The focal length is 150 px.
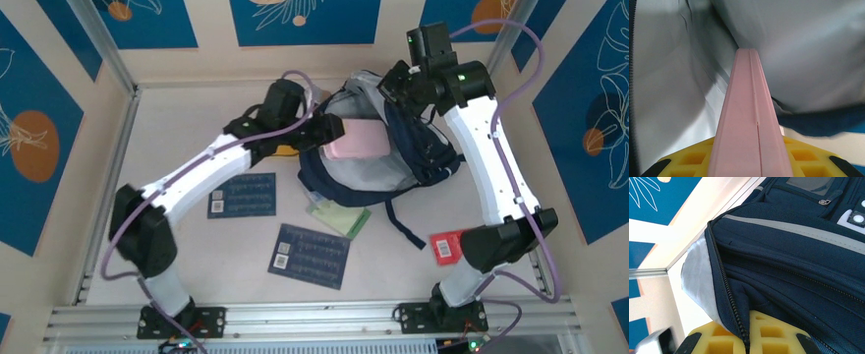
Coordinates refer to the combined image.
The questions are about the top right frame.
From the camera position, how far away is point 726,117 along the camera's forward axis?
0.219ft

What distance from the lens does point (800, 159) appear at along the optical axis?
0.207 ft

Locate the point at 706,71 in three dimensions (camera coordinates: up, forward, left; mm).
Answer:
(25, 226, 63)

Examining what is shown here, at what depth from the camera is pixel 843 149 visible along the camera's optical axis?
556mm

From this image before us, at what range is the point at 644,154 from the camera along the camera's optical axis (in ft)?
0.439

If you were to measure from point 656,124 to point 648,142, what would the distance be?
17 millimetres

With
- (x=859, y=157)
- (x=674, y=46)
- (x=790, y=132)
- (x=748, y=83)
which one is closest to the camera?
(x=748, y=83)

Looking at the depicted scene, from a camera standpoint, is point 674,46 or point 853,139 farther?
point 853,139

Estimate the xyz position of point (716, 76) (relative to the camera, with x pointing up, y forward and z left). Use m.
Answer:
(0.019, 0.237, 0.050)

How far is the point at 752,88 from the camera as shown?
3.46 inches

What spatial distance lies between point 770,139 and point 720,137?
2.0cm

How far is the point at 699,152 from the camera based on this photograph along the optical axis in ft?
0.216

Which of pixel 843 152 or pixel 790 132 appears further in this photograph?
pixel 790 132

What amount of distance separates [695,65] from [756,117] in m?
0.165

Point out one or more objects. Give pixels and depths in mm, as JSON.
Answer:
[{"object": "pink case", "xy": [747, 126], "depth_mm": 63}]

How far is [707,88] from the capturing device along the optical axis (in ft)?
0.737

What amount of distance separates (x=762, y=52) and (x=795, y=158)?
0.468 feet

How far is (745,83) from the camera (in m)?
0.093
